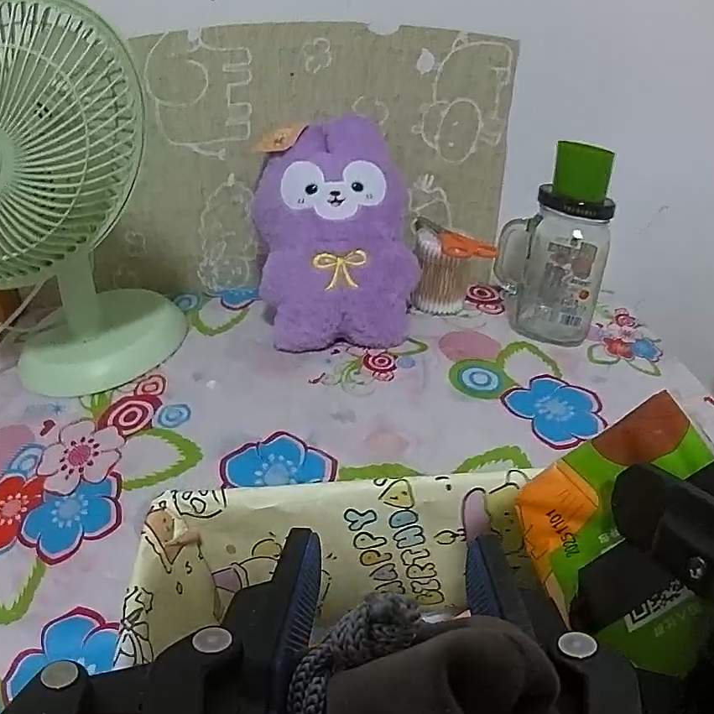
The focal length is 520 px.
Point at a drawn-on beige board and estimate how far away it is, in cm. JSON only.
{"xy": [325, 94], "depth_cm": 43.0}
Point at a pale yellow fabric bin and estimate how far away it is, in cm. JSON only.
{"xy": [384, 539], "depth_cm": 19.0}
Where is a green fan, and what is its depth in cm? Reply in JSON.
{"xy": [7, 161], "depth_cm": 22.1}
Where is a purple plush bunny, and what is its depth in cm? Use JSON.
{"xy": [334, 237], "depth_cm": 40.3}
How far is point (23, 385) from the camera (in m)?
0.379
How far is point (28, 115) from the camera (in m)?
0.213
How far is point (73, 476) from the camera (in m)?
0.303
